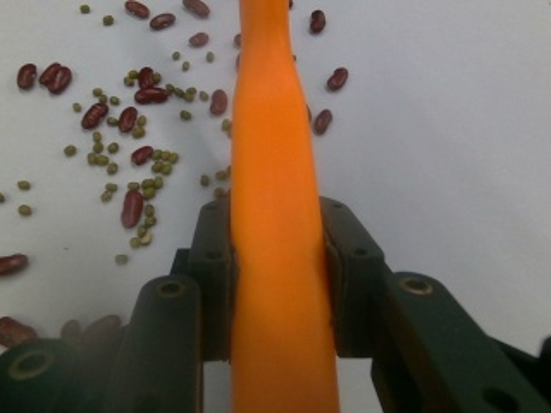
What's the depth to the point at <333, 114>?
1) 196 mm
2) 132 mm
1
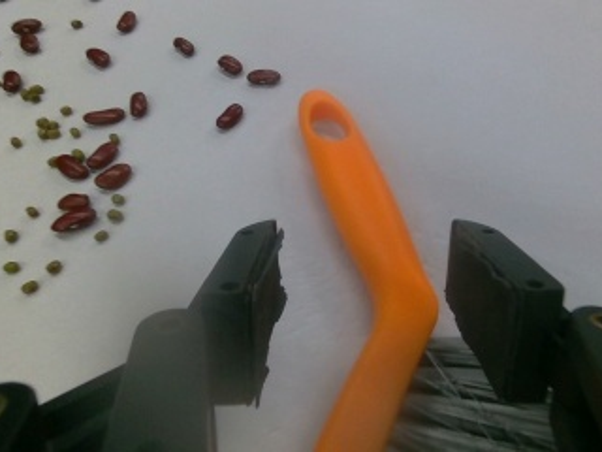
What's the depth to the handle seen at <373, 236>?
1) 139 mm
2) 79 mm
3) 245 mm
1
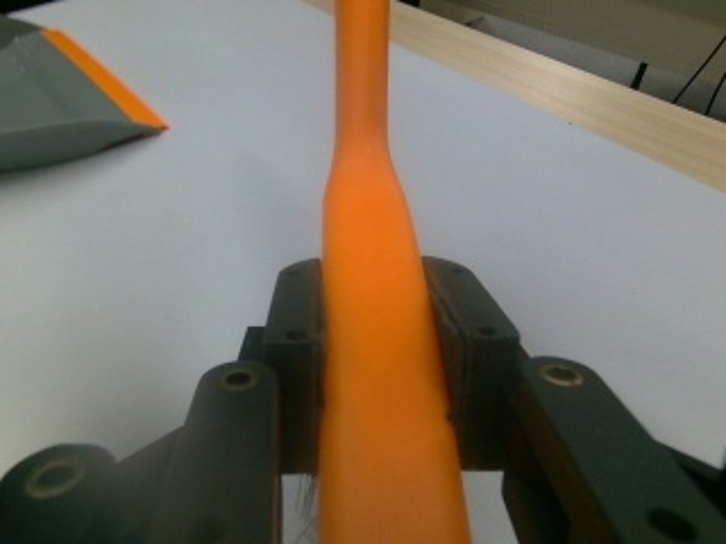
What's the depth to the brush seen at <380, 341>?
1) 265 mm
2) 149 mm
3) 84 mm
3
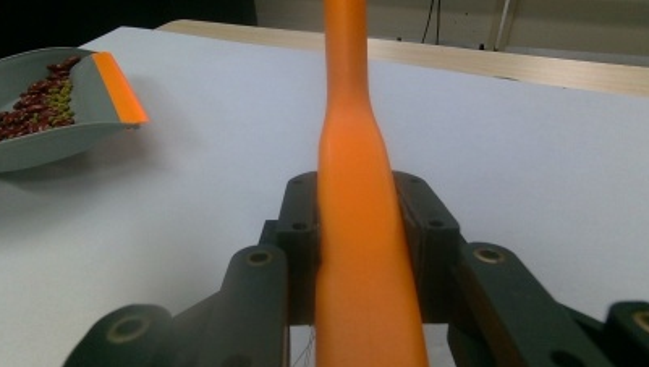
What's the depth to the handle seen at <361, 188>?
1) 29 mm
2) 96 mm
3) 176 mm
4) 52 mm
2
